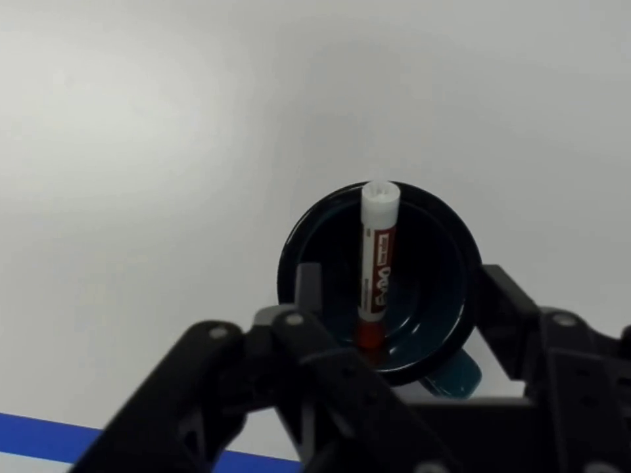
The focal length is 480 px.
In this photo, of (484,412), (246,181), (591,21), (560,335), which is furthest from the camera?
(591,21)

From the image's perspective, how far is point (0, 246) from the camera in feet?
1.06

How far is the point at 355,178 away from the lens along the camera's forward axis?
0.34 metres

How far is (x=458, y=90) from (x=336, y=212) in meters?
0.16

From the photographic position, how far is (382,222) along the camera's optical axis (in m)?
0.24

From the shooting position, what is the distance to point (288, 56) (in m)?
0.35

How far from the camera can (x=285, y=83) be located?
13.53 inches

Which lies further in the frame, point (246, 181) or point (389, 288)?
point (246, 181)

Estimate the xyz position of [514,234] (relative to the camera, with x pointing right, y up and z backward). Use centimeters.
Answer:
(13.8, 0.2, -33.8)

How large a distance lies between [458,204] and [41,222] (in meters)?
0.29

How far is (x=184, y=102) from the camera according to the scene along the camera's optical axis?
33.9cm

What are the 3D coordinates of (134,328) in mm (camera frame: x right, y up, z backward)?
(-121, -62, -321)

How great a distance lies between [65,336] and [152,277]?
68 mm

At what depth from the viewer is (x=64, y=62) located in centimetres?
33.9

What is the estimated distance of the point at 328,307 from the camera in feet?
1.00

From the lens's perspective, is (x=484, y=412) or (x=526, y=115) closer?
(x=484, y=412)

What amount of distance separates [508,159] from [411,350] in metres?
0.17

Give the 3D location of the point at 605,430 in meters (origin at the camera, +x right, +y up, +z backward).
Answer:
(0.047, -0.031, -0.079)

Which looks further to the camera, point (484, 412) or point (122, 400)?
point (122, 400)

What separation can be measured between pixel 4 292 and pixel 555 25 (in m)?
0.43

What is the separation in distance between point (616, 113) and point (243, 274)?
289 millimetres

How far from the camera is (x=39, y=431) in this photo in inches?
12.26

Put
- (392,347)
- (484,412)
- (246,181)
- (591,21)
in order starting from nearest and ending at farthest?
(484,412) → (392,347) → (246,181) → (591,21)
